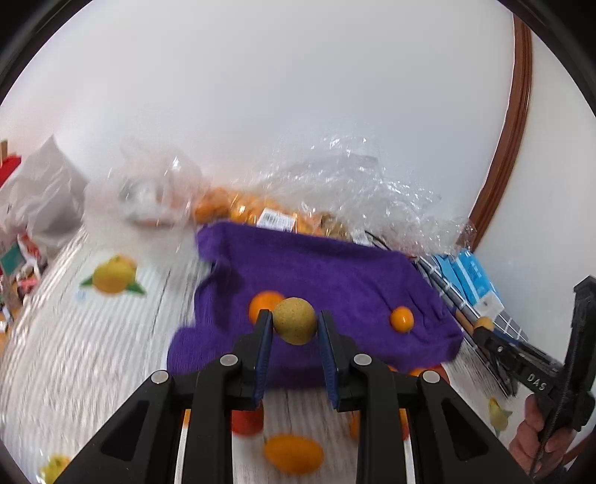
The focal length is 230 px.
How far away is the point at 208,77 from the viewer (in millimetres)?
299

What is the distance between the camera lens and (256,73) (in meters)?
0.313

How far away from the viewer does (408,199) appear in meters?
0.427

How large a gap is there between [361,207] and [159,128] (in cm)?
43.7

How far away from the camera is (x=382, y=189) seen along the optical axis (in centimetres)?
46.4

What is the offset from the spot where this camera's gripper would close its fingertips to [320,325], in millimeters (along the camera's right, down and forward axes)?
(13, -2, -23)

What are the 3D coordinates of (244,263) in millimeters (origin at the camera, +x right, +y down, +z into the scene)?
(-65, 7, 291)

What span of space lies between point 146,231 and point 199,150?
0.640ft

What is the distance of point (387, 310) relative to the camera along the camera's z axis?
0.304m

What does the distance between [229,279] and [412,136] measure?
1.632 feet

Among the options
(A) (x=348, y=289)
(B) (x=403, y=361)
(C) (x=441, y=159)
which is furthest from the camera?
(C) (x=441, y=159)

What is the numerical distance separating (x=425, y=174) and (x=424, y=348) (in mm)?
459

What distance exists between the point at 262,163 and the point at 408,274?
1.111ft

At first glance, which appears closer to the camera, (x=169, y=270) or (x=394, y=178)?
(x=169, y=270)

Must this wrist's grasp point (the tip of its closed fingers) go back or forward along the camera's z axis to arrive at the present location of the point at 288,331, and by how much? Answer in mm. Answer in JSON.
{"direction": "back", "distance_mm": 20}

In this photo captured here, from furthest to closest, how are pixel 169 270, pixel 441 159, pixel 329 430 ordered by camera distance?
pixel 441 159 → pixel 169 270 → pixel 329 430

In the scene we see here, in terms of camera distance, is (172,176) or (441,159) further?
(441,159)

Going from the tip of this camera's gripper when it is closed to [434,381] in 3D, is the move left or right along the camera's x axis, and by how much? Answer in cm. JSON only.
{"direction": "right", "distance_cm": 4.9}

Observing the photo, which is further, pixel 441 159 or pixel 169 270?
pixel 441 159

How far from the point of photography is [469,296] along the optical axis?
361 millimetres

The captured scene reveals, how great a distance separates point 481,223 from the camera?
560 mm

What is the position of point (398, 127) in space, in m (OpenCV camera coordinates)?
(0.232, -0.291, 0.413)

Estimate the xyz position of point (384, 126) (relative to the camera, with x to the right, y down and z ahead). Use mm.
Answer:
(194, -286, 408)

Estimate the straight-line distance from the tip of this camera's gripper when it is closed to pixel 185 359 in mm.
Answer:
84

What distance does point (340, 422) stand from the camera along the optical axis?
16.2cm

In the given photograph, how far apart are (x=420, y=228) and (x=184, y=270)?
1.698ft

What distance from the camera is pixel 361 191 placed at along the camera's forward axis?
1.473 ft
